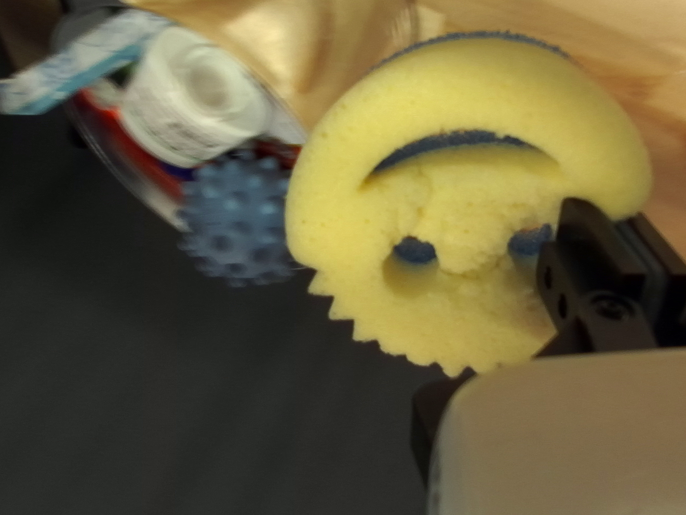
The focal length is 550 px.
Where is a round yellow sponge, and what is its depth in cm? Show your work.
Location: (453, 210)
Opposite edges: (357, 339), (558, 53)
Apparent size = √((558 − 357)² + (339 − 53)²) = 350 px
Real size ≈ 10.0 cm
Distance = focal length × real size ÷ apparent size = 550 × 10.0 ÷ 350 = 15.7 cm
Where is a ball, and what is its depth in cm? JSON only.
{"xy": [234, 227], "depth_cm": 28.6}
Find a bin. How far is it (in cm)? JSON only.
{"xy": [344, 23], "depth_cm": 29.4}
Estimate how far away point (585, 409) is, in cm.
7.1
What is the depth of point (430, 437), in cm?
9.0
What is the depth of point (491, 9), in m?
0.350
